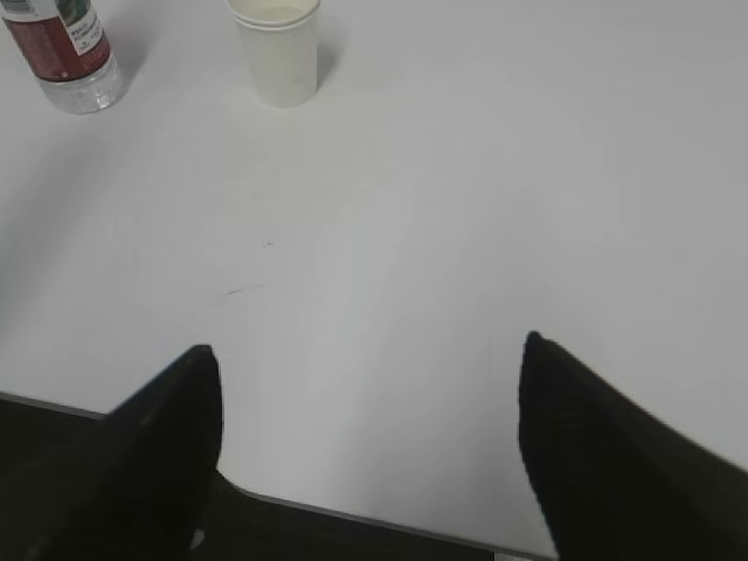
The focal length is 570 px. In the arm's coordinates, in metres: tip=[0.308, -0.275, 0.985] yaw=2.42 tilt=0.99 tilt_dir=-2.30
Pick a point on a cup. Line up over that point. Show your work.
Cup: at (276, 28)
Going straight down, the gripper lands at: (360, 527)
Gap right in the image ~ -0.058 m
Gap up in the image ~ 0.311 m
Image right, in the arm's axes = (cos(yaw), sin(yaw)) = (cos(2.42), sin(2.42)) = (-0.751, 0.661)
Image up, in the arm's axes = (-sin(yaw), cos(yaw)) = (-0.661, -0.751)
Move = gap right * image right + gap up * image up = -0.058 * (-0.751, 0.661) + 0.311 * (-0.661, -0.751) = (-0.162, -0.272) m
Goal = tip + move = (0.308, -0.275) + (-0.162, -0.272) = (0.146, -0.547) m
Distance to move = sqrt((-0.162)**2 + (-0.272)**2) = 0.317 m
Lined up before moving (within 0.02 m)? 0.317 >= 0.02, so no
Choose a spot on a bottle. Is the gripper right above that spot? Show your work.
Bottle: at (59, 34)
Going straight down, the gripper lands at: (360, 527)
Gap right in the image ~ -0.214 m
Gap up in the image ~ 0.318 m
Image right, in the arm's axes = (cos(yaw), sin(yaw)) = (cos(2.42), sin(2.42)) = (-0.751, 0.661)
Image up, in the arm's axes = (-sin(yaw), cos(yaw)) = (-0.661, -0.751)
Move = gap right * image right + gap up * image up = -0.214 * (-0.751, 0.661) + 0.318 * (-0.661, -0.751) = (-0.049, -0.380) m
Goal = tip + move = (0.308, -0.275) + (-0.049, -0.380) = (0.259, -0.655) m
Distance to move = sqrt((-0.049)**2 + (-0.380)**2) = 0.383 m
Lined up (within 0.02 m)? 0.383 >= 0.02, so no
